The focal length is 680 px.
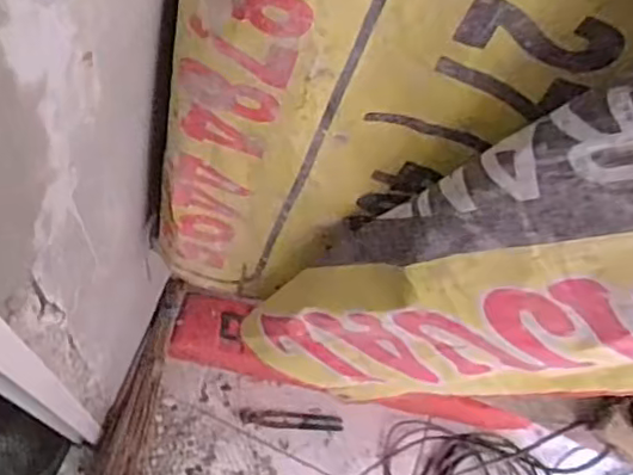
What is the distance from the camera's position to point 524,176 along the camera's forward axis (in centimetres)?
58.8

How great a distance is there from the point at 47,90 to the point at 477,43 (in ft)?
1.081

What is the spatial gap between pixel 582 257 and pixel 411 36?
0.242 m

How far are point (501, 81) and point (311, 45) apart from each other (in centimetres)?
15.1

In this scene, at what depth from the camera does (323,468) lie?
1601 millimetres

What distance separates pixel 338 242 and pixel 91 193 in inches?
11.35

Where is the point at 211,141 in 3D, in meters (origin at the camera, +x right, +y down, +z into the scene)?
(-0.110, -0.100, 0.694)

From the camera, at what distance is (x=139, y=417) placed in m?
1.469

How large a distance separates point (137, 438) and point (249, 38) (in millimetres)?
1143

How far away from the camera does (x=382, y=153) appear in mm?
670

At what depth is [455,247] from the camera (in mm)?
674

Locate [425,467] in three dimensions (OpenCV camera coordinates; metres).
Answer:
(0.212, 0.488, 1.637)

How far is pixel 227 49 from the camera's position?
1.912 ft

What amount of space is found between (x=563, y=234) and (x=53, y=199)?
426 mm

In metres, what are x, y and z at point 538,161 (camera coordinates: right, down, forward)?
(0.163, -0.063, 0.577)

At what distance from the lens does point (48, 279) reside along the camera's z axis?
25.22 inches

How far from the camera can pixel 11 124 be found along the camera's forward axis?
406mm

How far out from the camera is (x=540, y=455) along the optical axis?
1631mm
